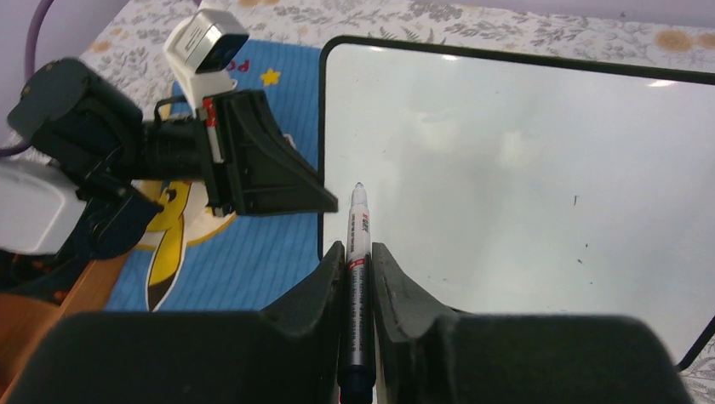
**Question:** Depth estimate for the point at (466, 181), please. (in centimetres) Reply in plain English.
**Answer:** The distance from the camera to the point at (466, 181) is 26 cm.

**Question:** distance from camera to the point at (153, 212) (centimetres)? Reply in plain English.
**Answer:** The depth of the point at (153, 212) is 34 cm.

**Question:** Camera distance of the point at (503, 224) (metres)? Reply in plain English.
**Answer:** The estimated depth of the point at (503, 224) from the camera is 0.27 m.

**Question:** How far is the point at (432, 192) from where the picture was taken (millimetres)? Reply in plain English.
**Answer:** The depth of the point at (432, 192) is 277 mm.

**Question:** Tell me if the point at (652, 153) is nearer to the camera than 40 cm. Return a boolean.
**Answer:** True

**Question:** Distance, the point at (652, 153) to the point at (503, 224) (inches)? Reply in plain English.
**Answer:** The Euclidean distance from the point at (652, 153) to the point at (503, 224) measures 4 in.

